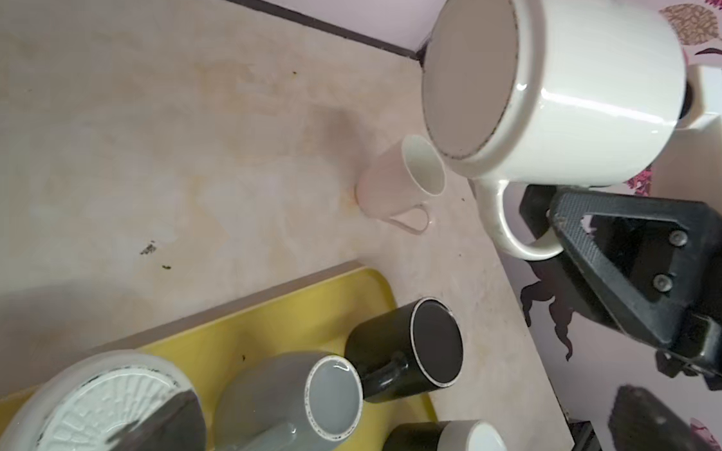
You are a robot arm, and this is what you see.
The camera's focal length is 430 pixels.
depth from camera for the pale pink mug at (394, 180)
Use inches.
About 20.1 in.
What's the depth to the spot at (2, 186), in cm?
Looks like 33.0 cm.
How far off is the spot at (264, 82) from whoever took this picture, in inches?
Depth: 21.1 in.
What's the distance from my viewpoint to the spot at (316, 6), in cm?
Somewhere near 67.5 cm.
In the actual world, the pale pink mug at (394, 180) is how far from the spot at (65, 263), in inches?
Around 12.4 in, point to point.
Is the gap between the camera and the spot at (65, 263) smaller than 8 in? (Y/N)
N
